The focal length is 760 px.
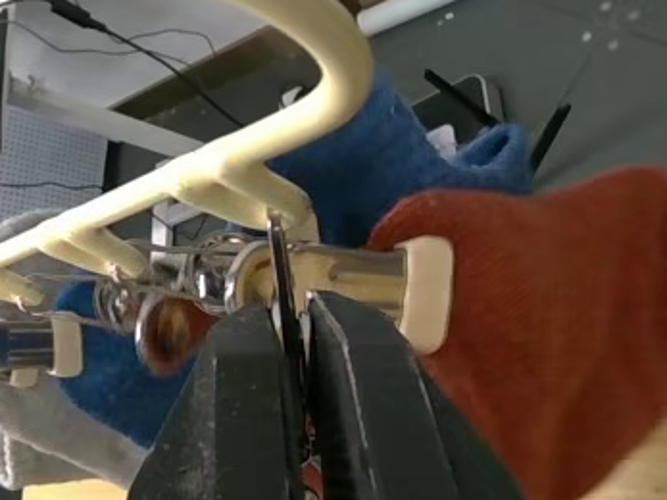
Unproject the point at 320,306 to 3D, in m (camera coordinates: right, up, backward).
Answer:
(-0.002, -0.007, -0.094)

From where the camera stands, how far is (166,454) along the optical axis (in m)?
0.072

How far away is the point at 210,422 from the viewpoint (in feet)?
0.236

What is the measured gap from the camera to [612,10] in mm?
1100

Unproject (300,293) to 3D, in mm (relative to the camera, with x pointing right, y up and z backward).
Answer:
(-6, -7, -122)

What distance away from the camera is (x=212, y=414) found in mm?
72

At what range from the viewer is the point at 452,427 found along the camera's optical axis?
75 millimetres

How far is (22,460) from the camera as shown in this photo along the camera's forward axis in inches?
9.52

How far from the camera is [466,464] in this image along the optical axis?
2.81 inches

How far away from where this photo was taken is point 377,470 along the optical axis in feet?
0.223

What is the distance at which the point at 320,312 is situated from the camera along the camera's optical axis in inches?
3.69

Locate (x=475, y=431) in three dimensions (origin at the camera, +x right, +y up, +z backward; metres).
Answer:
(0.013, -0.018, -0.075)
